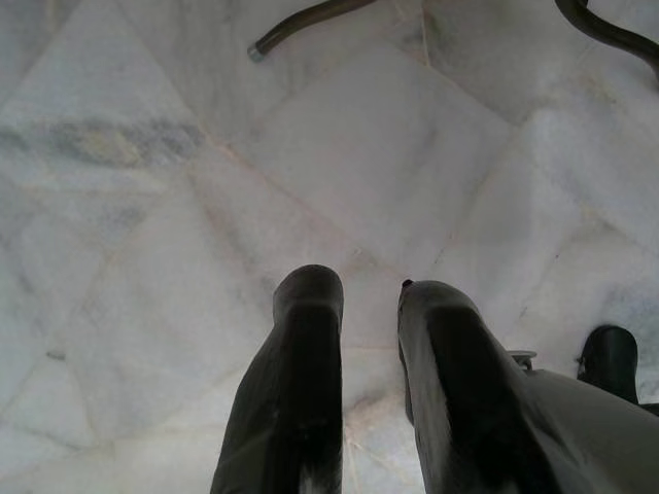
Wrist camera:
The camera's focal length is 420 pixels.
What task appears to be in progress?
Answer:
The task cannot be determined from this picture, as nothing is visibly being held or handled.
The spot at (292,153) and the pale floor tiles @ (206,207): distance? Reply in plain English.
Answer:
About 0.163 metres.
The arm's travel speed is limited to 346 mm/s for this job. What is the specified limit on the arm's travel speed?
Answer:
The arm's travel speed is limited to 346 mm/s.
is the pale floor tiles @ (206,207) closer than 0.3 metres to the camera
(Y/N)
Answer:
N
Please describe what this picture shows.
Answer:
The picture shows a pale, veined, marble-like floor viewed from above, with two dark gripper fingers at the bottom and dark curved tubular pieces along the top edge.
Camera distance of the spot at (385,452)? Reply in plain English.
Answer:
It's about 0.620 metres away.
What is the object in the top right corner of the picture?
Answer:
It is a dark, curved, tube-like piece.
